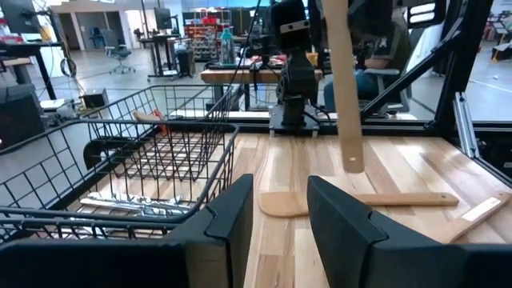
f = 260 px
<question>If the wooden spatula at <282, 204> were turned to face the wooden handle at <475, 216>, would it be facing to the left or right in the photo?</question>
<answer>right</answer>
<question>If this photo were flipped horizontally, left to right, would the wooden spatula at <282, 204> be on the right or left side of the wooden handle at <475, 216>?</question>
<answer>right</answer>
